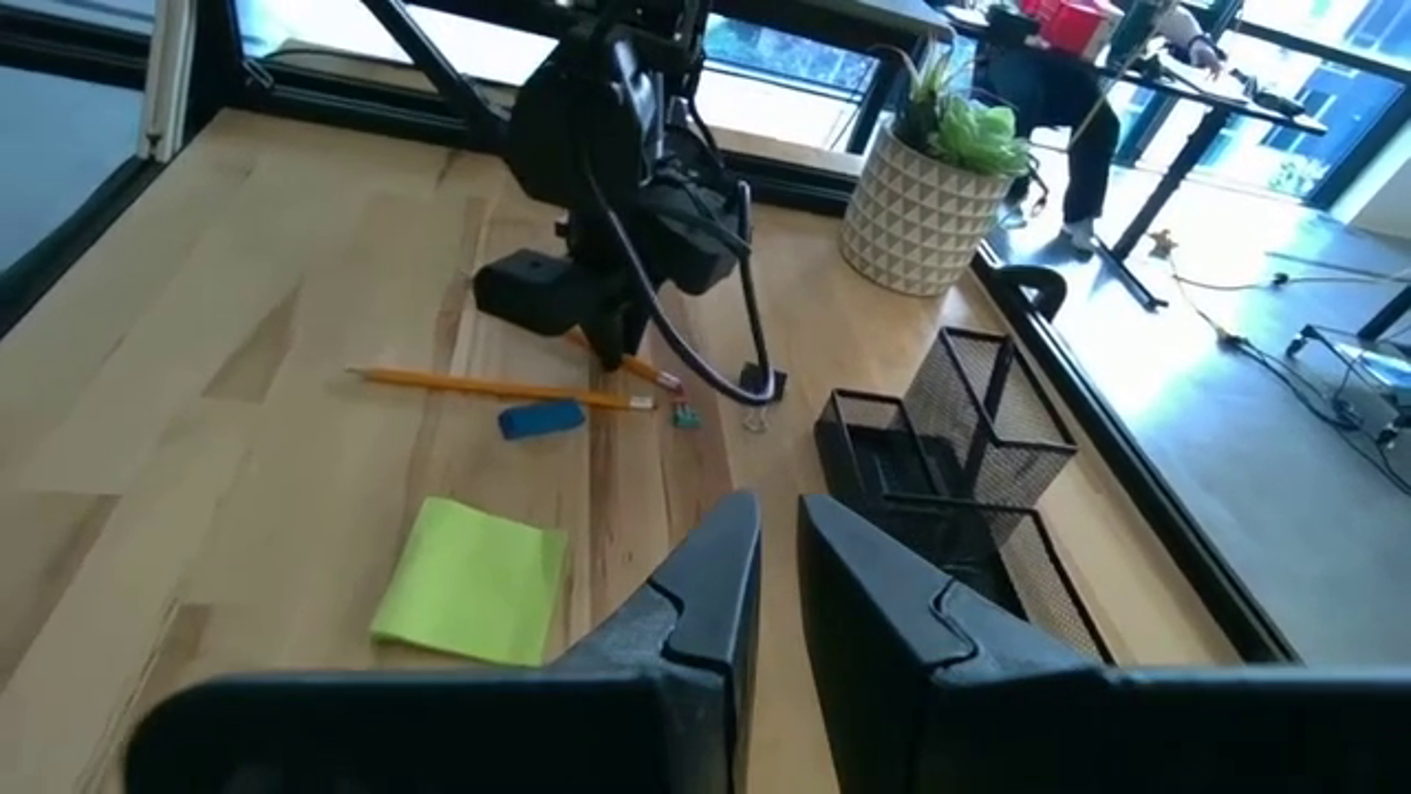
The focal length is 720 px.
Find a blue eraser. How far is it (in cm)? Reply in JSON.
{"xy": [545, 417], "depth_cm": 43.2}
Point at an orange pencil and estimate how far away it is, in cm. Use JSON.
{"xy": [380, 373], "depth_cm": 42.5}
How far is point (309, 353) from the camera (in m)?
0.426
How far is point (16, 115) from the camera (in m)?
0.517
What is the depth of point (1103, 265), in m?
3.112
